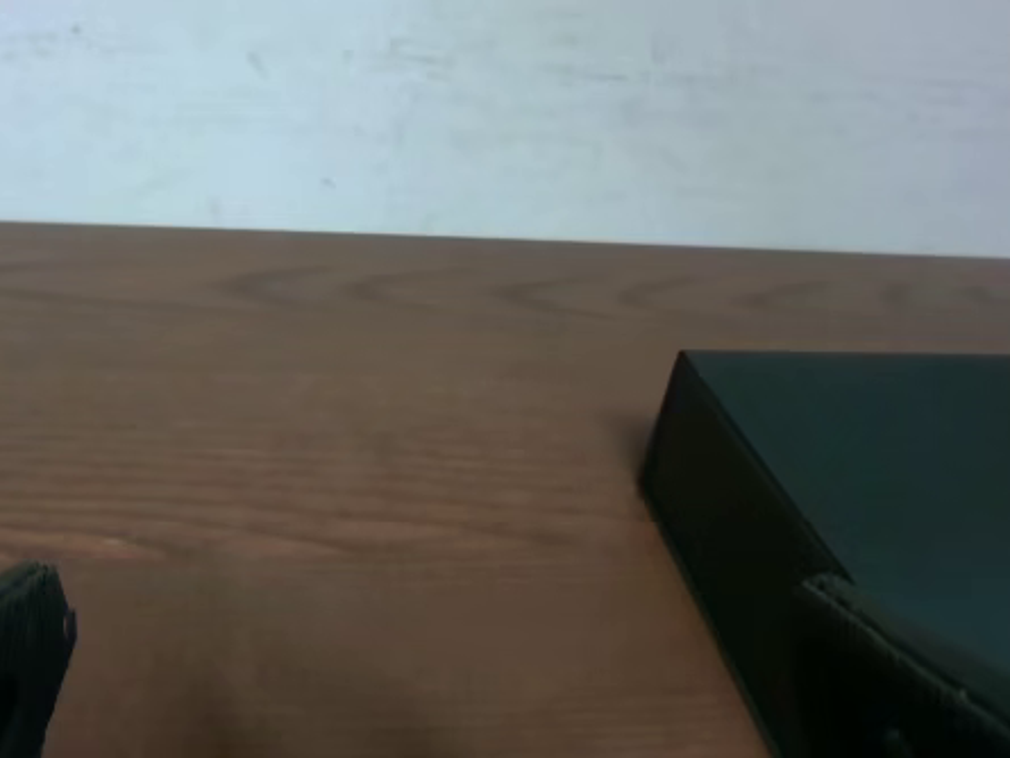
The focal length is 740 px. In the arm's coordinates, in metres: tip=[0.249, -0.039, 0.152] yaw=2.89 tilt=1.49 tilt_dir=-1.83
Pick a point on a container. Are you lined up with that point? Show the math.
Container: at (902, 498)
Spot straight below the gripper: below the picture
Error right in the picture ~ 0.172 m
Error up in the picture ~ 0.129 m
Picture right, in the arm's axes = (cos(yaw), sin(yaw)) = (cos(2.89), sin(2.89)) = (-0.969, 0.249)
Picture up, in the arm's axes = (-sin(yaw), cos(yaw)) = (-0.249, -0.969)
Move = error right * picture right + error up * picture up = 0.172 * (-0.969, 0.249) + 0.129 * (-0.249, -0.969) = (-0.199, -0.082) m
Goal = tip + move = (0.249, -0.039) + (-0.199, -0.082) = (0.050, -0.121) m
Length of the move = sqrt((-0.199)**2 + (-0.082)**2) = 0.215 m
Lined up (within 0.02 m)? 0.215 >= 0.02, so no
